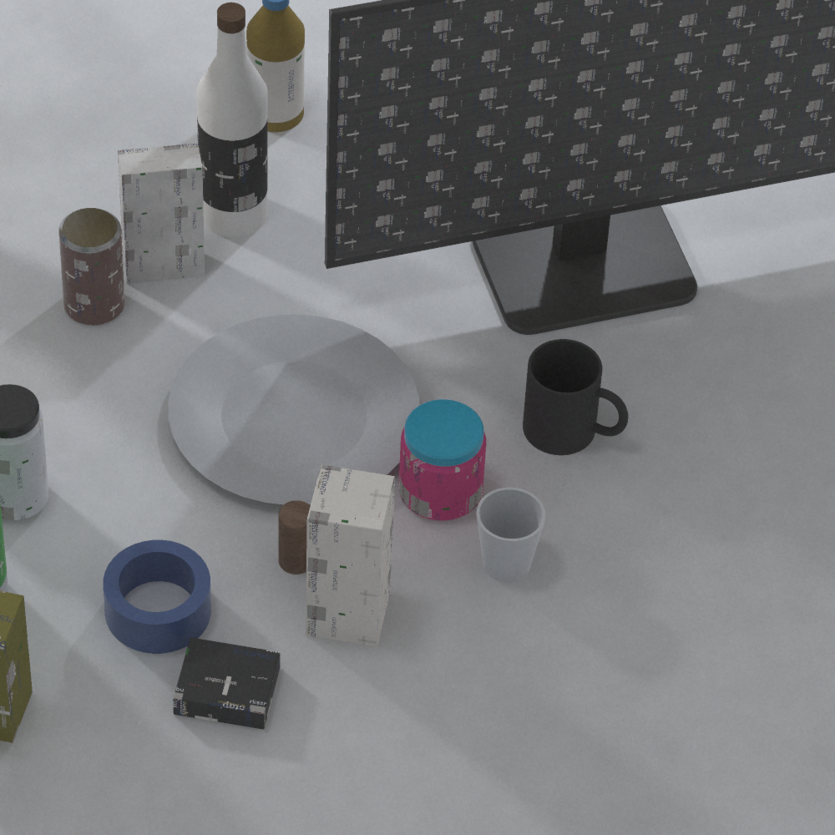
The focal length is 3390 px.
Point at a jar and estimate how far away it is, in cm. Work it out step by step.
Pixel: (442, 460)
Edge pixels: (438, 520), (446, 399)
Size in pixels = sqrt((446 - 438)**2 + (520 - 399)**2) = 121 px
True size ~ 12.5 cm
Distance = focal length * true size / size in pixels = 3390 * 12.5 / 121 = 350.2 cm
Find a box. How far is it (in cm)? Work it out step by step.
Pixel: (226, 683)
Edge pixels: (179, 675), (273, 691)
Size in pixels = sqrt((273 - 179)**2 + (691 - 675)**2) = 95 px
True size ~ 9.4 cm
Distance = focal length * true size / size in pixels = 3390 * 9.4 / 95 = 335.4 cm
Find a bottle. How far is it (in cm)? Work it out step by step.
Pixel: (233, 133)
Edge pixels: (197, 119), (267, 119)
Size in pixels = 267 - 197 = 70 px
True size ~ 7.5 cm
Distance = focal length * true size / size in pixels = 3390 * 7.5 / 70 = 363.2 cm
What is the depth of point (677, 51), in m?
3.52
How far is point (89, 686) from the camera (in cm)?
334.7
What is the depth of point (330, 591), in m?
3.33
